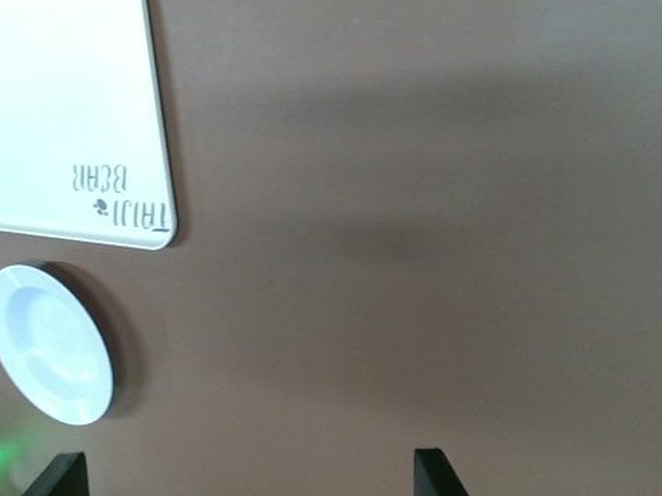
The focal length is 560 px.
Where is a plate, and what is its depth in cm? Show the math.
Position in the image: (52, 345)
Endpoints: (0, 272), (98, 419)
Span in the image = √((98 − 0)² + (419 − 272)²) = 177 px
Actual span ≈ 21.9 cm
Distance = focal length × actual span ÷ span in the image = 560 × 21.9 ÷ 177 = 69.3 cm
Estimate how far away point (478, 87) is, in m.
0.381
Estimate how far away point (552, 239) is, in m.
0.390
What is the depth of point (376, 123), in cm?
42.5
